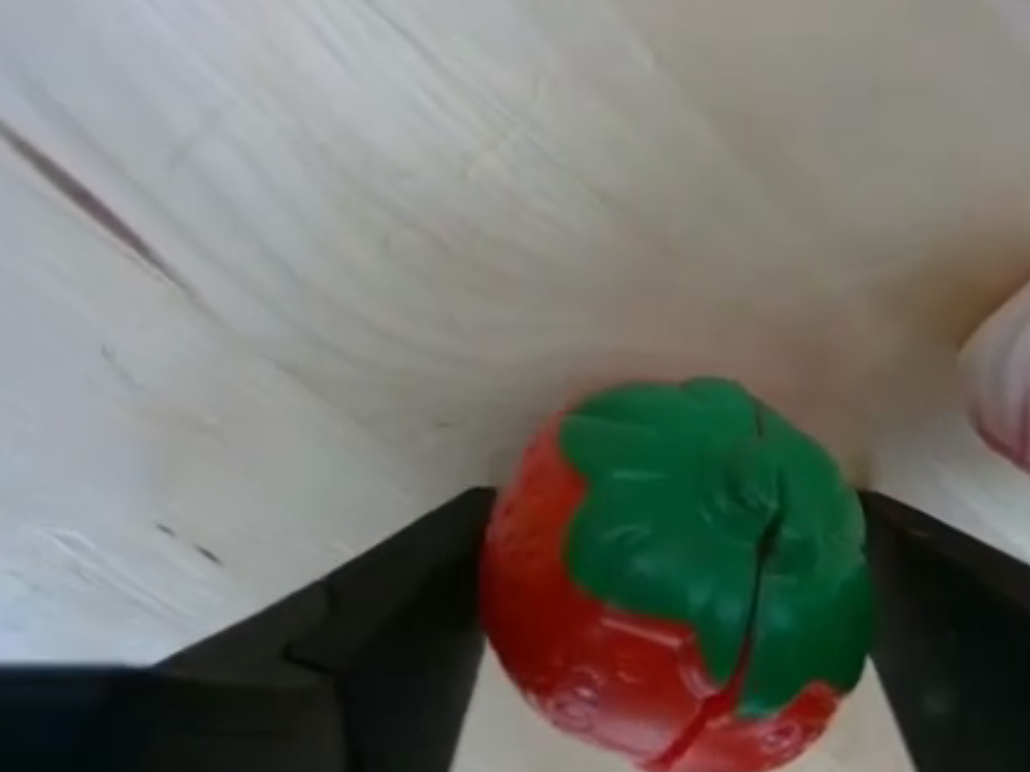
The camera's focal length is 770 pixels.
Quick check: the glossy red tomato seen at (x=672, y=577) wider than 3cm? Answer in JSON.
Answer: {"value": true}
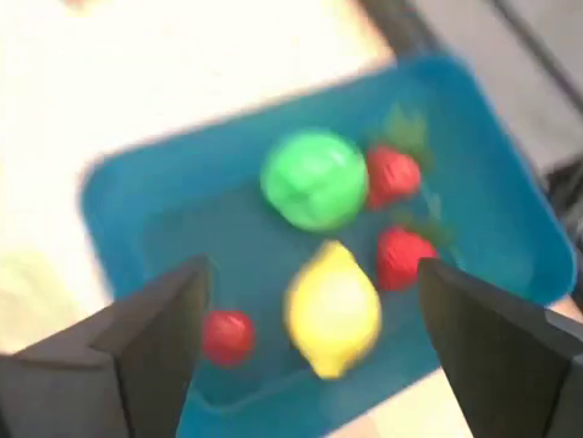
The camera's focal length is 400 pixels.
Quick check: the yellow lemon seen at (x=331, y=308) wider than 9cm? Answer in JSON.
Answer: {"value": false}
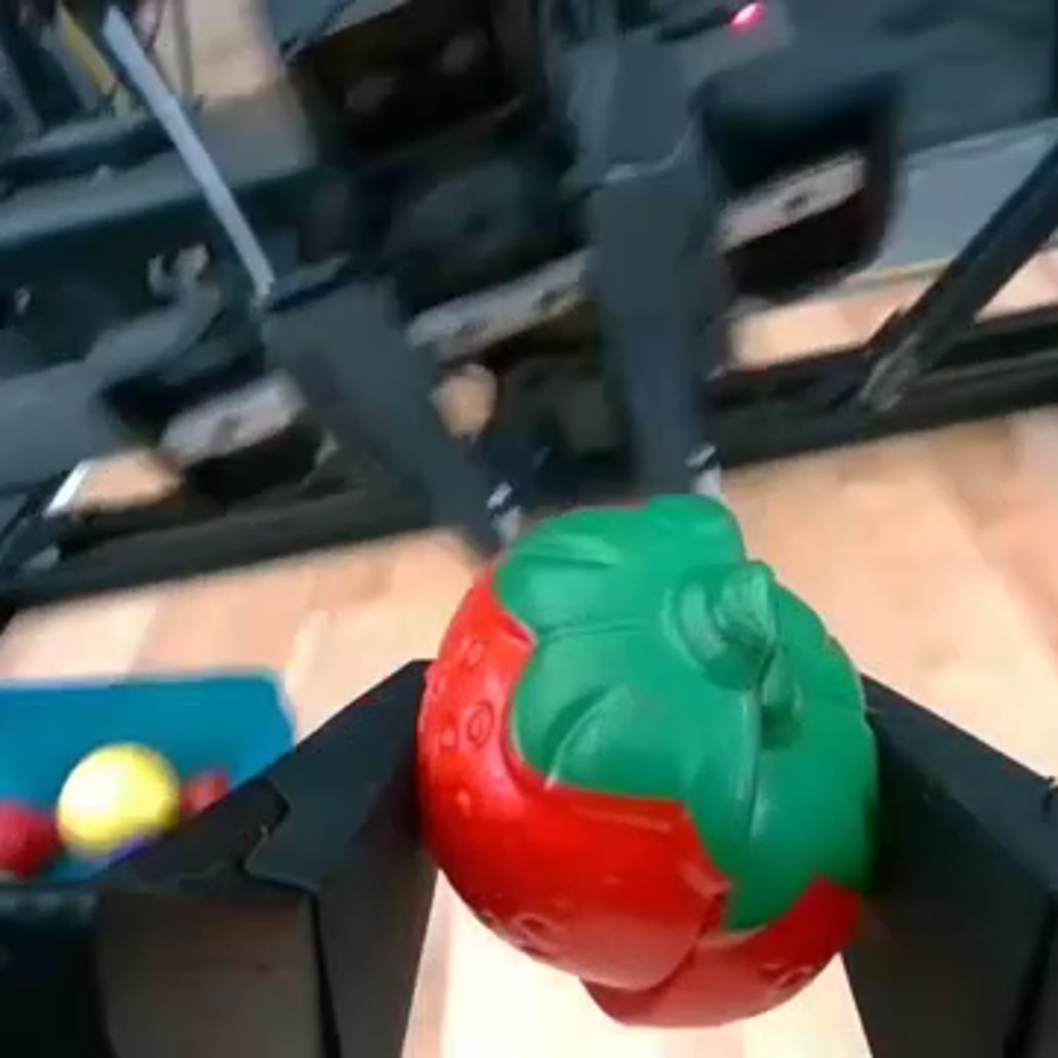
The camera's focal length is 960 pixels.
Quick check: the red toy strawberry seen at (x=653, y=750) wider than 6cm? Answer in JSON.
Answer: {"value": false}
